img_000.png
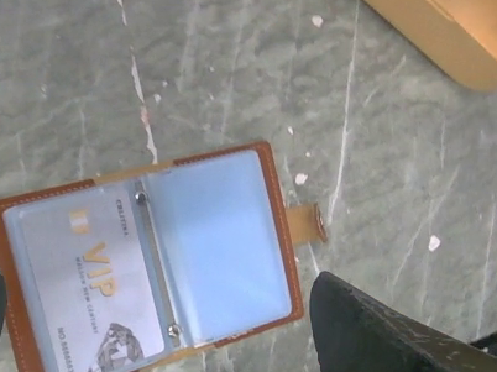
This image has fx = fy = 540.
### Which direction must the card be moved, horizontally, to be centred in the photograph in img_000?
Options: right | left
right

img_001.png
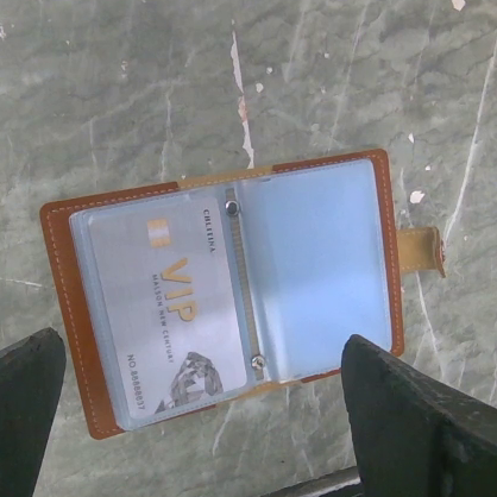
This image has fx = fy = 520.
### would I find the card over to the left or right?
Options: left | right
left

